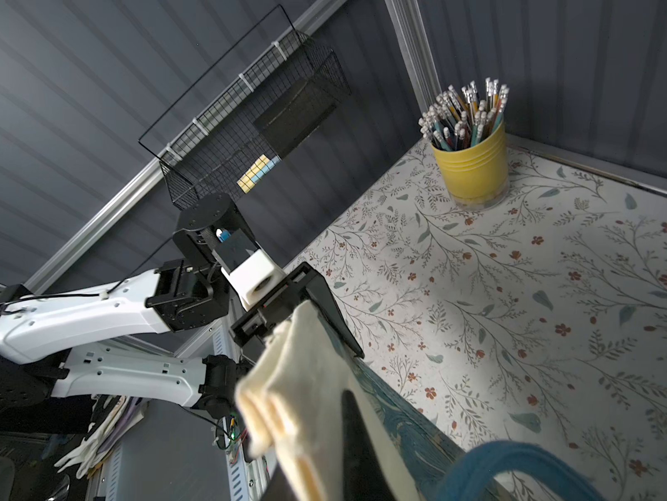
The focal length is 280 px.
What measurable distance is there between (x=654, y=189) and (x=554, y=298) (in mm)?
210

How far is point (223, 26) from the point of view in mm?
498

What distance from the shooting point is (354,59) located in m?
0.623

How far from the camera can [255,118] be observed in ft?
1.958

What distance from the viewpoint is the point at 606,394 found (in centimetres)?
33.7

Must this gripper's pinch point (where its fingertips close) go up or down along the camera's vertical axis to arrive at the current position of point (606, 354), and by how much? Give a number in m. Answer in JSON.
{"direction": "down", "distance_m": 0.072}

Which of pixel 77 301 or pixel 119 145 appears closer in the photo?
pixel 77 301

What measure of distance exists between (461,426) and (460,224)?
0.330 meters

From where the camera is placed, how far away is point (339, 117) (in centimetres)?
67.8

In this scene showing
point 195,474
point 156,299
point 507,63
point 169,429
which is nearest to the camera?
point 156,299

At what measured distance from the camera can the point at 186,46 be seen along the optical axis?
49.1cm

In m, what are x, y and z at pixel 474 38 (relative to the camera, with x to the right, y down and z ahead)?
(0.270, -0.379, 0.534)

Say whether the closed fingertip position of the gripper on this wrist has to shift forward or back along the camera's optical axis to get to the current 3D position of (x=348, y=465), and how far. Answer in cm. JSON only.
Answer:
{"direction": "back", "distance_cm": 3.1}

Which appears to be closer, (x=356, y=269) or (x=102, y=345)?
(x=102, y=345)

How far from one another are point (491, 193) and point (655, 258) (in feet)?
0.723

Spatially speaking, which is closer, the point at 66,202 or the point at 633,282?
the point at 633,282

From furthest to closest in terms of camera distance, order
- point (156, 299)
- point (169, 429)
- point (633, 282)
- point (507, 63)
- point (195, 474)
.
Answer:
point (169, 429)
point (195, 474)
point (507, 63)
point (633, 282)
point (156, 299)

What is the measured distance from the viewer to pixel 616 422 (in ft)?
1.060

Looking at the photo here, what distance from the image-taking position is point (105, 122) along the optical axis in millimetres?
497

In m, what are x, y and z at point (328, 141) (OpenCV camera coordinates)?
(-0.013, -0.255, 0.700)

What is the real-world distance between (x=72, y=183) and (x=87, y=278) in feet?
0.708

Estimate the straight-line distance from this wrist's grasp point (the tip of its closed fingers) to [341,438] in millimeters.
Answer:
22

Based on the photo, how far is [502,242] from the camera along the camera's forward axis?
1.632 feet

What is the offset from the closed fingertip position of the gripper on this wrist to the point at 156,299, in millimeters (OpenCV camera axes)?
(-195, 1, 211)

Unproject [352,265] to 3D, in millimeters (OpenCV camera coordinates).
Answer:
(43, 32, 658)

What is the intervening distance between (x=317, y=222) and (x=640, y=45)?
65.7 cm

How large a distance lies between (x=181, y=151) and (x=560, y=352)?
28.18 inches
